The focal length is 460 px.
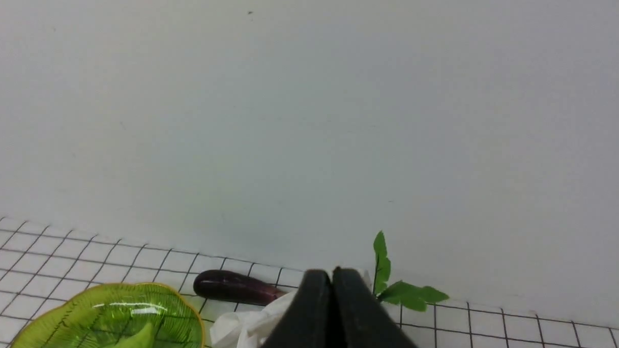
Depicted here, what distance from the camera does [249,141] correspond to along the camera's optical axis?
59.7 centimetres

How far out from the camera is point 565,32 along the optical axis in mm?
434

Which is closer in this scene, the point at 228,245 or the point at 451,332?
the point at 451,332

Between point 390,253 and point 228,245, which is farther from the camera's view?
point 228,245

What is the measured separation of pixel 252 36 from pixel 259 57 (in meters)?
0.023

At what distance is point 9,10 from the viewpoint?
0.569m

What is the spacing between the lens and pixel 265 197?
65.0cm

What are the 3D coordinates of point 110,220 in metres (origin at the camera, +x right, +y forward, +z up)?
(-0.330, 0.772, -0.077)

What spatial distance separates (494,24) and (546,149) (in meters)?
0.155

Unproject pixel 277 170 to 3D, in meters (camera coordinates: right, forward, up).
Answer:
(-0.042, 0.614, 0.005)

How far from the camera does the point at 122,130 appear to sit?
2.106 ft

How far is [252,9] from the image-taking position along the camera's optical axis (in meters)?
0.490

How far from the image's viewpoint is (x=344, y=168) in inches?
23.03

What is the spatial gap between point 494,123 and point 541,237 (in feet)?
0.586

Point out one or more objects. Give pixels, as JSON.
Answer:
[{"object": "bag", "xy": [240, 322]}]

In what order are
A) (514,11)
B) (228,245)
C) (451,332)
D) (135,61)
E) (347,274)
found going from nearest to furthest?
(347,274) < (514,11) < (135,61) < (451,332) < (228,245)

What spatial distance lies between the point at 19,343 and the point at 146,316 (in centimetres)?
15.5

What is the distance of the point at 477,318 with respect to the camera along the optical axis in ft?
2.148
